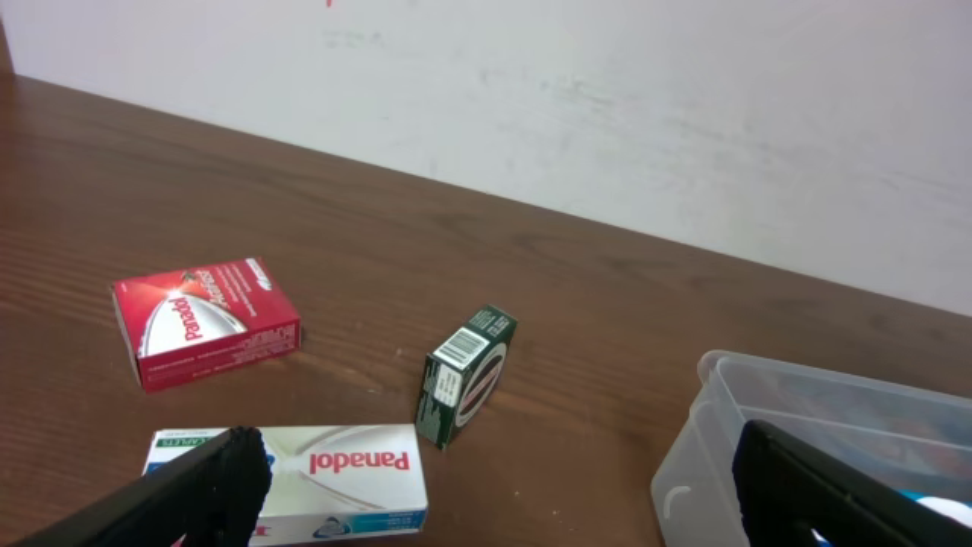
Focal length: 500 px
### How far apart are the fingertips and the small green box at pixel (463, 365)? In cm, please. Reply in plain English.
Straight-line range from the fingertips to the small green box at pixel (463, 365): 16.5 cm.

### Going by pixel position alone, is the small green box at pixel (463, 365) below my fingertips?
No.

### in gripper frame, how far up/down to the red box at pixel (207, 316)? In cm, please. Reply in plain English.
The up/down move of the end effector in its own frame that lines it up with the red box at pixel (207, 316) is 7.7 cm down.

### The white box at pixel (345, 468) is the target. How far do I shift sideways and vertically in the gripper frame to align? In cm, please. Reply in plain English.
The sideways and vertical offset from the gripper's axis to the white box at pixel (345, 468) is 6.8 cm to the left and 11.4 cm down.

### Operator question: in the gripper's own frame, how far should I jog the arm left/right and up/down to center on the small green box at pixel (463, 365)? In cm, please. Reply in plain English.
Aligning the claw with the small green box at pixel (463, 365) in the gripper frame takes 1.3 cm to the left and 8.5 cm down.

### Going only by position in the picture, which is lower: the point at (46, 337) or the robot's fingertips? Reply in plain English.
The robot's fingertips are lower in the picture.

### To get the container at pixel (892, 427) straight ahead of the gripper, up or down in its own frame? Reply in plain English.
For pointing at the container at pixel (892, 427), the required vertical shift in the end effector's frame is down.

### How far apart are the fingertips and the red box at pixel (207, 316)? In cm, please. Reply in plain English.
Straight-line range from the fingertips to the red box at pixel (207, 316): 25.5 cm.

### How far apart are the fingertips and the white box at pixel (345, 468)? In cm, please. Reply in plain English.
Straight-line range from the fingertips to the white box at pixel (345, 468): 16.5 cm.

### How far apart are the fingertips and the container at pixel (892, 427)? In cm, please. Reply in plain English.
Straight-line range from the fingertips to the container at pixel (892, 427): 30.7 cm.

